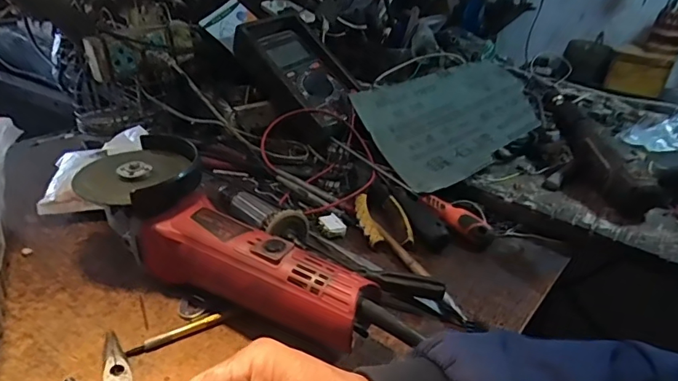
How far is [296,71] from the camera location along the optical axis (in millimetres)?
684

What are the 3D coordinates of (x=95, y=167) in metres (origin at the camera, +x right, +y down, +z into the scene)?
(-0.216, -0.021, 0.429)

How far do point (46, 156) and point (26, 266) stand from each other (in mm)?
247

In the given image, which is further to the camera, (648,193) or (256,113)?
(256,113)

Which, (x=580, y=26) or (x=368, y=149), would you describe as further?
(x=580, y=26)

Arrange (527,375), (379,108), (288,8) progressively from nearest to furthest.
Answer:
(527,375) → (379,108) → (288,8)

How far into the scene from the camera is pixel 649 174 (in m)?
0.538

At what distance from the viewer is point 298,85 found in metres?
0.667

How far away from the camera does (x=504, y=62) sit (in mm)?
977

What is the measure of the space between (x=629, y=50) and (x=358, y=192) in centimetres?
65.6

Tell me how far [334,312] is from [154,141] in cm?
25.0

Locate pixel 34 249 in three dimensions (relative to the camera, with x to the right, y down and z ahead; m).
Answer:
(-0.282, 0.055, 0.447)

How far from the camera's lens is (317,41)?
2.334 ft

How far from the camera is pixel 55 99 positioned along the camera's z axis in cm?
90.7

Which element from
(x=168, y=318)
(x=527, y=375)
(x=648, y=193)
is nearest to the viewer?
(x=527, y=375)

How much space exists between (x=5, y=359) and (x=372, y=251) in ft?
1.041

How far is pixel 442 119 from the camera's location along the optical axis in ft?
2.103

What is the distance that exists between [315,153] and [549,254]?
31.0 cm

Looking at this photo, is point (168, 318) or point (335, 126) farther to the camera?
point (335, 126)

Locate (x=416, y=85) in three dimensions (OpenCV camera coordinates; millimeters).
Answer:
(113, -152, 700)

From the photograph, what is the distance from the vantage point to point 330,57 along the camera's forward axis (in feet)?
2.335

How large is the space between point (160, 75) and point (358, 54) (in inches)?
12.64

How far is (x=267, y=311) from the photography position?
14.42 inches
